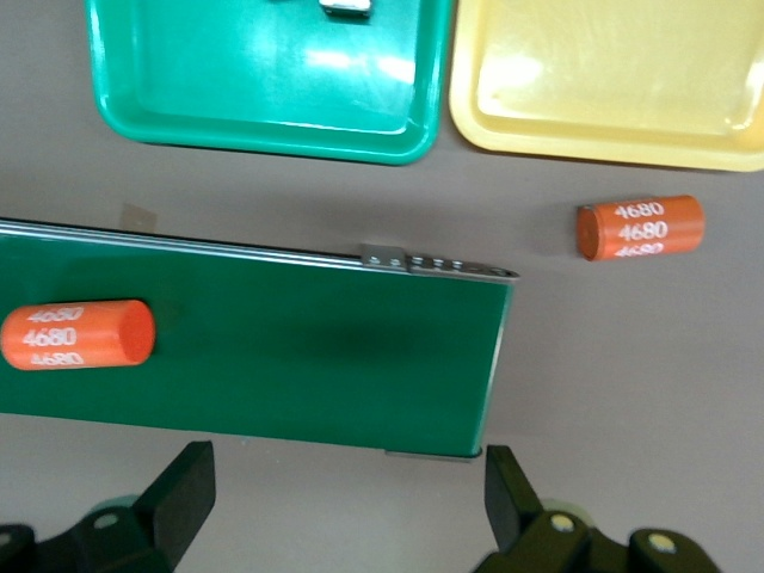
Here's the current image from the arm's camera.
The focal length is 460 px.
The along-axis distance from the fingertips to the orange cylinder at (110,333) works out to 15.2 centimeters.
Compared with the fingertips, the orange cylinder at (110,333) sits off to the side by 17.5 centimeters to the left.
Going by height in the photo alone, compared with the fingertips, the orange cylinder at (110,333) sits higher.
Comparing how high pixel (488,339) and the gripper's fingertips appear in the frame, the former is higher.
